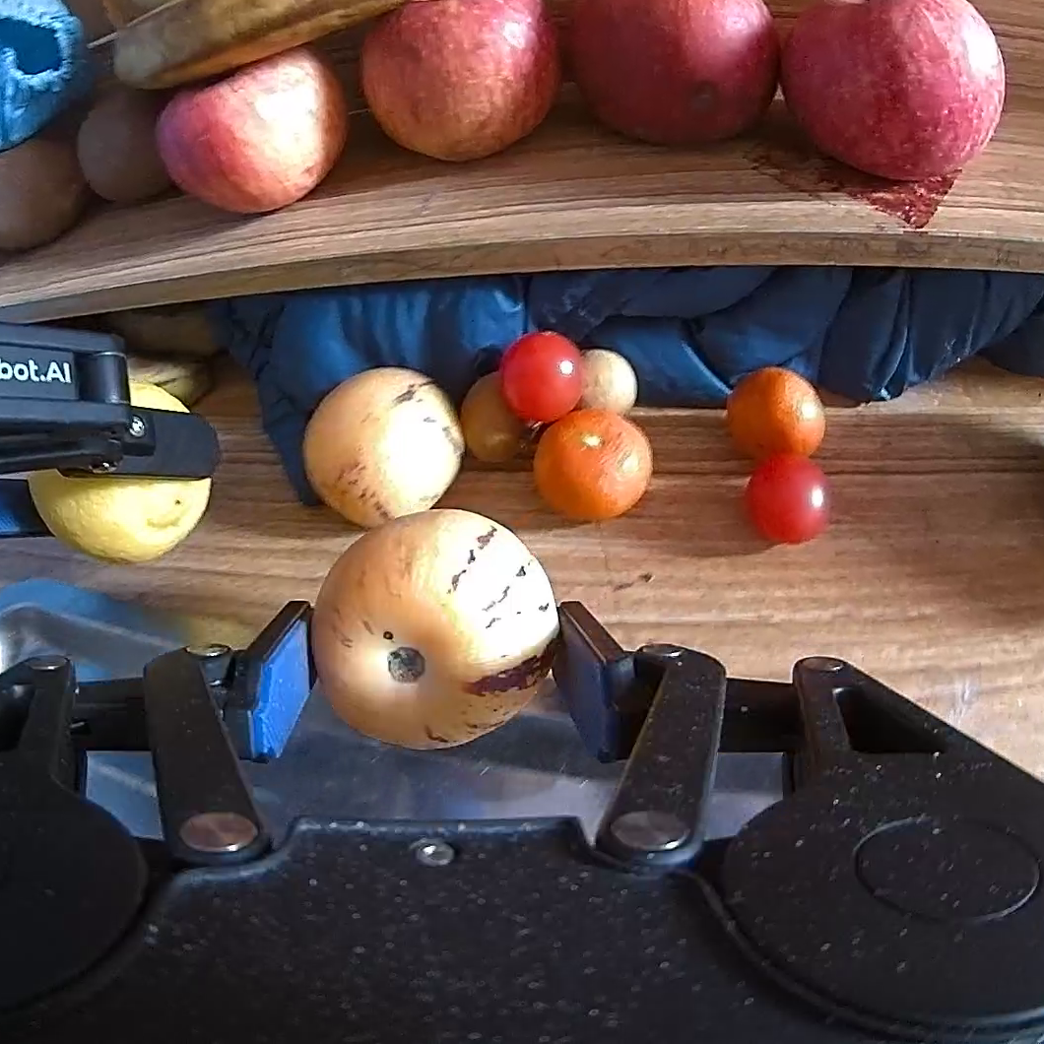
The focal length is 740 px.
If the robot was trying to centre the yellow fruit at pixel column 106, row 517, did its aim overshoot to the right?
Yes

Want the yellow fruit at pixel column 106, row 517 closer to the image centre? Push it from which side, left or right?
Left

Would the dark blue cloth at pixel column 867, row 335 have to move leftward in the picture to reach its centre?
Yes

